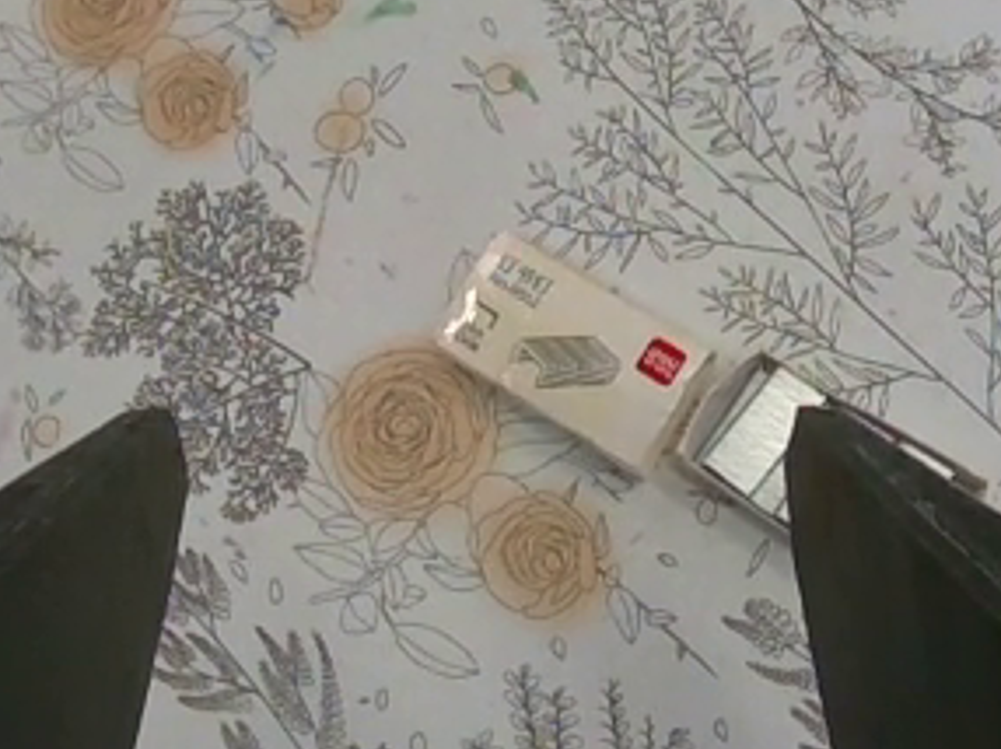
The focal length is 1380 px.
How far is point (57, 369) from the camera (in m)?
0.337
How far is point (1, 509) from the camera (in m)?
0.109
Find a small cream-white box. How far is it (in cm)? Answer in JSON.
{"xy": [600, 365], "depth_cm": 29.2}
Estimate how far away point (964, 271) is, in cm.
30.0
